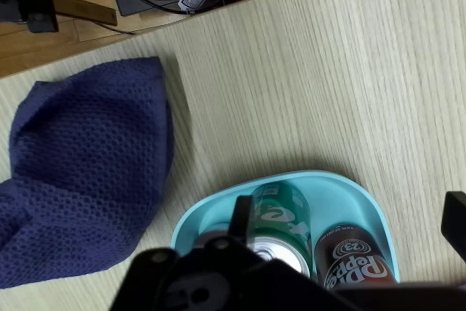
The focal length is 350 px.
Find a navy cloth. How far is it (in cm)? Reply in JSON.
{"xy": [62, 219], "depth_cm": 23.8}
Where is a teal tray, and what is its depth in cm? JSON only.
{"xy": [343, 204], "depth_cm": 31.5}
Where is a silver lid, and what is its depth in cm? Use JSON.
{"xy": [270, 248], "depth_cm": 20.7}
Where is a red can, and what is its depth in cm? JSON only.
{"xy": [351, 264], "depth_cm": 26.8}
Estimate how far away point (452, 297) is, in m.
0.094
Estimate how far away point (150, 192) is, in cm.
27.7
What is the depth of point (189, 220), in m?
0.308
